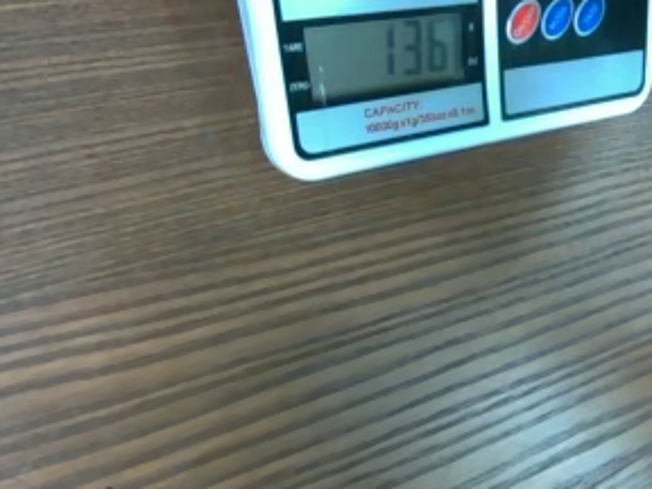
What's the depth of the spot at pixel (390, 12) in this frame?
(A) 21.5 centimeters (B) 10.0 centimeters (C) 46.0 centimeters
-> A
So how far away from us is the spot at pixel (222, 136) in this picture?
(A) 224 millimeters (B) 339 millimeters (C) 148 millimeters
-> A
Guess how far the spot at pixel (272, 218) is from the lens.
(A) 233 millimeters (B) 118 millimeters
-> A
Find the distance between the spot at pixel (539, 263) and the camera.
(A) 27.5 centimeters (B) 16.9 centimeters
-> A
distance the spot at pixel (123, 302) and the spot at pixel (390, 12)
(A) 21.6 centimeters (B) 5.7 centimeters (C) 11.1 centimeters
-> C
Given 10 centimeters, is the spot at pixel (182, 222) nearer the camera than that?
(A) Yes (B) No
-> B
